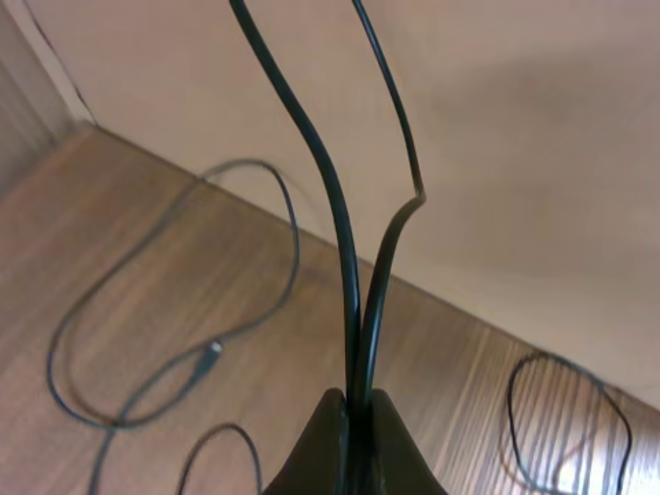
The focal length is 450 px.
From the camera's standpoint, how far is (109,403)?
1.296 feet

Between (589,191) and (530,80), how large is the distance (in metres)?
0.08

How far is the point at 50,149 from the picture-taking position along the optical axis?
516 mm

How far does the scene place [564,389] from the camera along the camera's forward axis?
0.42m

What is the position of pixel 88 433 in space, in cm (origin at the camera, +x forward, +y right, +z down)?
(38.4, -20.1, 15.6)

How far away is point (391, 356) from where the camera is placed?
42.4 cm

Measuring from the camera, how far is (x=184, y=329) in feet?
1.40

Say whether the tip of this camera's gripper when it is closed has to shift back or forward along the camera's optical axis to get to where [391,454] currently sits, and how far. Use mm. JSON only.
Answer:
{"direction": "back", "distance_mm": 30}

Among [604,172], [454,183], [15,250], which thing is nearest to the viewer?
[604,172]

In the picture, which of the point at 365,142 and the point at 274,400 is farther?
the point at 274,400

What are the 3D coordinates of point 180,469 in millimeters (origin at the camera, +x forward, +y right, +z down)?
(374, -122, 183)

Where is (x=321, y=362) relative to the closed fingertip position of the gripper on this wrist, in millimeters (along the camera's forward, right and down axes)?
(324, -13, 73)

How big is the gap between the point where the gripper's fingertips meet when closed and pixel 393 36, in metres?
0.21

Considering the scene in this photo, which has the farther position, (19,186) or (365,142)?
(19,186)

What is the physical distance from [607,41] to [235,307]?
1.187ft

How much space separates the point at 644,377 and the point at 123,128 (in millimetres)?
576

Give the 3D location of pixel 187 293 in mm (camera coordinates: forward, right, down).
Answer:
(444, -138, 45)

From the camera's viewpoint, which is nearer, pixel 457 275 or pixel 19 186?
pixel 457 275

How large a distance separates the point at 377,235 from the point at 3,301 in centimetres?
35.4

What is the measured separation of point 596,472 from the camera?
38.4 cm

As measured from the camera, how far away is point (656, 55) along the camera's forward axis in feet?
0.59

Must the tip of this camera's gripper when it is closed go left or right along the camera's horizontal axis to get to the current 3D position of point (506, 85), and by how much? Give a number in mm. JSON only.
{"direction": "right", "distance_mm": 87}

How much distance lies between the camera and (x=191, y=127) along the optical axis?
42.6cm

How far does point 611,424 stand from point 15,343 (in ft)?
1.81

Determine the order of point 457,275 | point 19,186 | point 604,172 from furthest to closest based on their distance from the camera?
point 19,186
point 457,275
point 604,172

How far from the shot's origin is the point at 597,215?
0.26 meters

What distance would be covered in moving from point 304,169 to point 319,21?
0.482 feet
